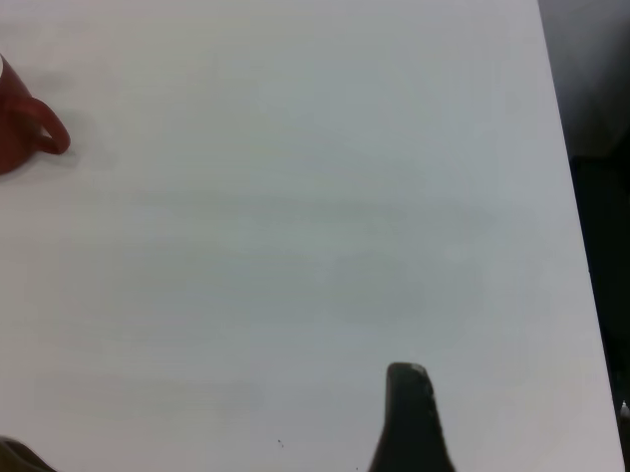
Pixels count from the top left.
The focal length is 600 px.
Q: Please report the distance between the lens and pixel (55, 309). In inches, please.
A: approx. 19.3 in
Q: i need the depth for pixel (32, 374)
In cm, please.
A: approx. 46.3 cm
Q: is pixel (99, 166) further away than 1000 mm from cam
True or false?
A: false
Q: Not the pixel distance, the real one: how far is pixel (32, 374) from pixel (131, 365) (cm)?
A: approx. 7.3 cm
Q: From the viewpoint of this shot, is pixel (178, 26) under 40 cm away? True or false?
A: false
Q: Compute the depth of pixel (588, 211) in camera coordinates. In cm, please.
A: approx. 102.5 cm
